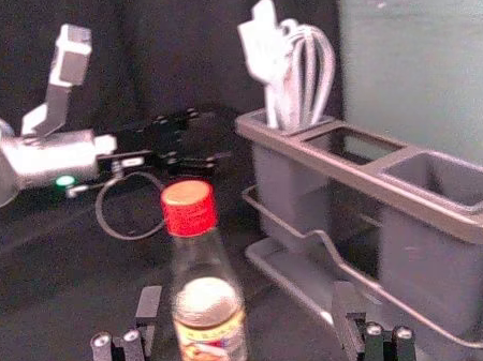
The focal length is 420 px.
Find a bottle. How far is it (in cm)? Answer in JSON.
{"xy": [209, 317], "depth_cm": 26.1}
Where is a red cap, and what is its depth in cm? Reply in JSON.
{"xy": [188, 202], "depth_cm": 24.0}
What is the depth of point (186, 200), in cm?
24.2
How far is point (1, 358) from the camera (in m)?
0.37
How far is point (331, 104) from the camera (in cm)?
102.1
